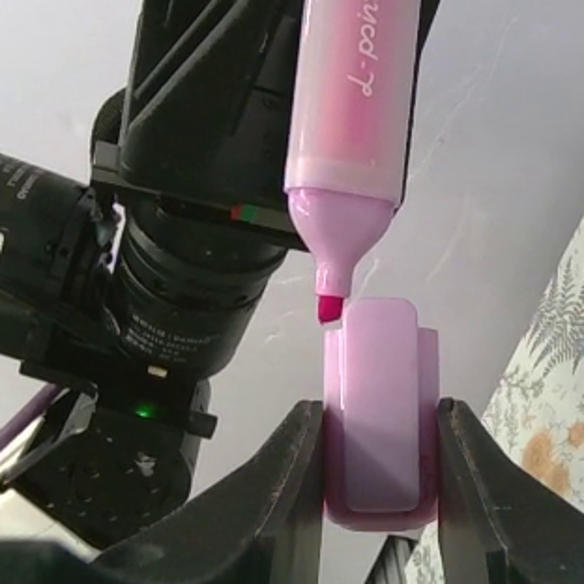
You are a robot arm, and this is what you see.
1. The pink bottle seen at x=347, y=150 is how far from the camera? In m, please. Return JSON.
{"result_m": 0.140}
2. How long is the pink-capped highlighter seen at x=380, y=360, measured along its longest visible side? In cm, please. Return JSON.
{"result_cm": 4.3}
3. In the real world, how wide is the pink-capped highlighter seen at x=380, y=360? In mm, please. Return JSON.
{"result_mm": 21}
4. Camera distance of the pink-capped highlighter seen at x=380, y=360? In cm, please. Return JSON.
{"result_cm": 14.0}
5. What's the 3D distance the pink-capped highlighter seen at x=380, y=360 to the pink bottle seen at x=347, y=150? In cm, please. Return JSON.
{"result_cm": 4.0}
